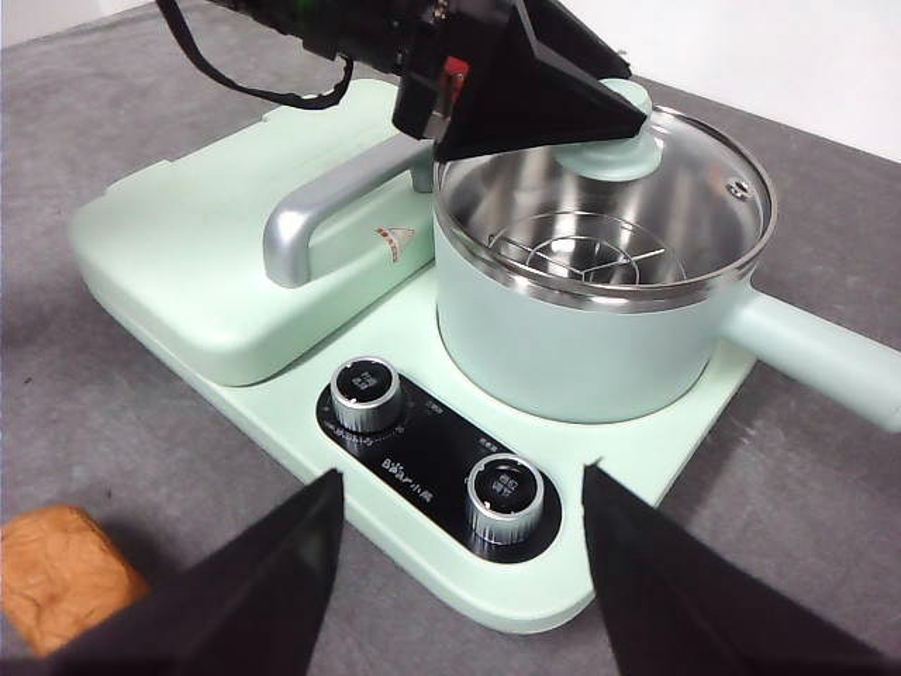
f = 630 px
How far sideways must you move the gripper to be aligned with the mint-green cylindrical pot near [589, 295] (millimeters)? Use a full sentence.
Seen from the wrist camera, the mint-green cylindrical pot is offset from the fingertips by 50 mm to the right.
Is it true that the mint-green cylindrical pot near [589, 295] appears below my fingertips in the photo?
No.
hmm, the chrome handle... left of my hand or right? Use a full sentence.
The side of the gripper that the chrome handle is on is the left.
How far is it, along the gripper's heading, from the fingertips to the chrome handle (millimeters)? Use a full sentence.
Along the gripper's pointing direction, the chrome handle lies ahead of the fingertips by 208 mm.
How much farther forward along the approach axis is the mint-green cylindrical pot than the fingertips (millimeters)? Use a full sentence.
In the gripper's forward direction, the gap from the tips to the mint-green cylindrical pot measures 137 mm.
